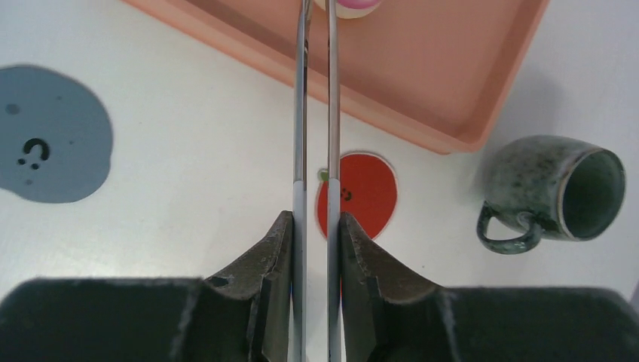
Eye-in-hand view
[request] What's the depth to the mug at x=532, y=184 (inches)? Leave out the unit.
[reply] 10.6
[request] closer one? the spot at pixel x=380, y=133 / the spot at pixel x=456, y=253
[reply] spot at pixel x=380, y=133
[request] Compute the depth of the spot at pixel x=213, y=189 in camera coordinates. (in inches) Leave out the unit.
[reply] 10.0
[request] The spot at pixel x=370, y=176 is how far from the camera (inches)? Leave out the unit.
[reply] 11.6
[request] Which is the closer of the two, the spot at pixel x=94, y=228 or the spot at pixel x=537, y=157?
[reply] spot at pixel x=94, y=228
[request] Guess how far the spot at pixel x=174, y=149 is from the lens. (in inches) Leave out the unit.
[reply] 9.5
[request] Tell me the distance between the mug at x=532, y=184 and the spot at pixel x=380, y=133. (in inches) Leave out the unit.
[reply] 5.3
